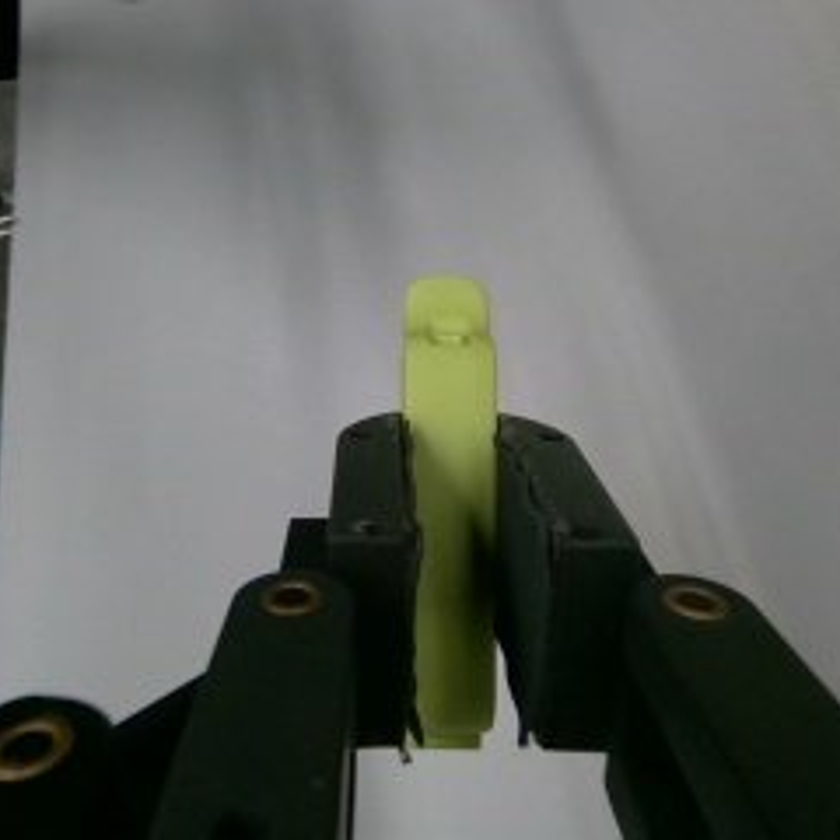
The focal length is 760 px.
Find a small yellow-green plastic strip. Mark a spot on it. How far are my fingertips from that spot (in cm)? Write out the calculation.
Where the fingertips would meet: at (433, 464), depth ≈ 11.2 cm
Small yellow-green plastic strip: at (449, 397), depth ≈ 8.9 cm
Forward = object depth - fingertip depth = 8.9 - 11.2 = -2.3 cm
Right of the fingertips ≈ 0.0 cm
Down from the fingertips ≈ -0.9 cm
Distance = √(forward² + right² + down²) = √((-2.3)² + 0.0² + (-0.9)²) = 2.5 cm
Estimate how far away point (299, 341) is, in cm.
23.9
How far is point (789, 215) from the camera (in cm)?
22.8
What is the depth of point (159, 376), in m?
0.243
